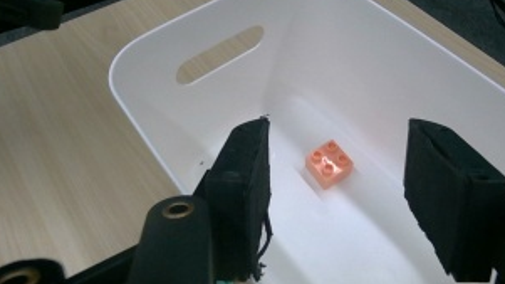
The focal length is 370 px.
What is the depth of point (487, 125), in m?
0.24
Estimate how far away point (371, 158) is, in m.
0.35
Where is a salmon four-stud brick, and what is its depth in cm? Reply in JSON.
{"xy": [327, 162], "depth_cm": 32.9}
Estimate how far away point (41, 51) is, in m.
0.41
